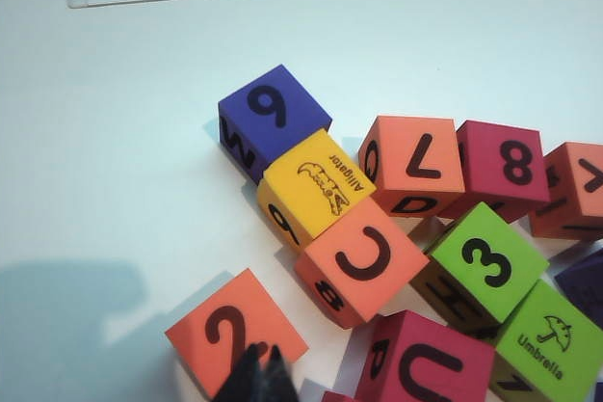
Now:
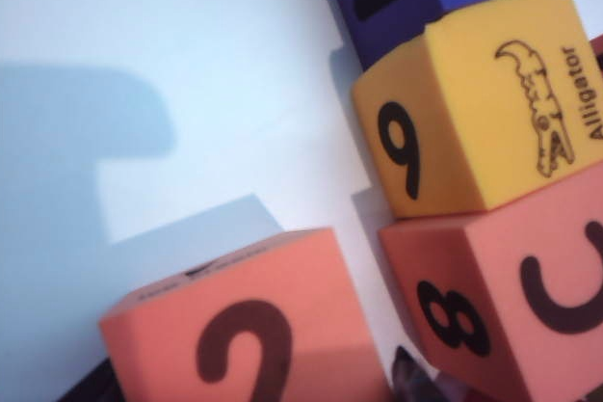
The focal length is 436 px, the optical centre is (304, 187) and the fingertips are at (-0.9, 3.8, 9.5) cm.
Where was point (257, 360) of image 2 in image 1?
[231, 330]
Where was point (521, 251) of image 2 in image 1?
[334, 251]
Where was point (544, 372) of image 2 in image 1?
[361, 300]
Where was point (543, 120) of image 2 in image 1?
[329, 191]
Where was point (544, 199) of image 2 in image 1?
[339, 224]
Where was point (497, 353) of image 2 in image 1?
[342, 300]
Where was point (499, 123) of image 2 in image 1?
[308, 200]
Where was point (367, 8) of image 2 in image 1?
[248, 163]
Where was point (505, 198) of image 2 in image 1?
[320, 231]
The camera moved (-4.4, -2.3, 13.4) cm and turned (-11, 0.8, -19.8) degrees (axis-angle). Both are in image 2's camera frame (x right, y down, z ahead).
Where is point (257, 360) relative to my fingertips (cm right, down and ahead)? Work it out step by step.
Match in image 1: (231, 330)
Lens distortion: small
Without the rotation = (231, 330) rotated by (11, -0.8, 19.8) degrees = (199, 211)
Parallax in y = 211 - 360 = -149 px
Pixels from centre = 211 - 187 = 24 px
Depth = (focal length * move down - pixels from centre * move ahead) / parallax = (436 * (-2.3) - 24 * 13.4) / (-149) = (-1002.8 - 321.6) / (-149) = -1324.4 / (-149) = 8.9 cm
Right of the camera = (x - centre x) * depth / focal length = (257 - 304) * 8.9 / 436 = -1.0 cm
Down from the camera = (y - centre y) * depth / focal length = (360 - 187) * 8.9 / 436 = 3.5 cm
Offset = (right, down, depth) - fingertips = (-1.0, 3.5, 8.9) - (-0.9, 3.8, 9.5) = (-0.1, -0.3, -0.6) cm
Between the fingers? yes
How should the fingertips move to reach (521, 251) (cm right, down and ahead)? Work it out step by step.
Match in image 1: (334, 251)
Lens distortion: small
Without the rotation = (334, 251) rotated by (11, -0.8, 19.8) degrees = (319, 174)
Parallax in x = 319 - 521 = -202 px
Pixels from centre = 319 - 304 = 15 px
Depth = (focal length * move right - pixels from centre * move ahead) / parallax = (436 * (-4.4) - 15 * 13.4) / (-202) = (-1918.4 - 201) / (-202) = -2119.4 / (-202) = 10.5 cm
Right of the camera = (x - centre x) * depth / focal length = (521 - 304) * 10.5 / 436 = 5.2 cm
Down from the camera = (y - centre y) * depth / focal length = (251 - 187) * 10.5 / 436 = 1.5 cm
Offset = (right, down, depth) - fingertips = (5.2, 1.5, 10.5) - (-0.9, 3.8, 9.5) = (6.1, -2.3, 1.0) cm
Between the fingers? no
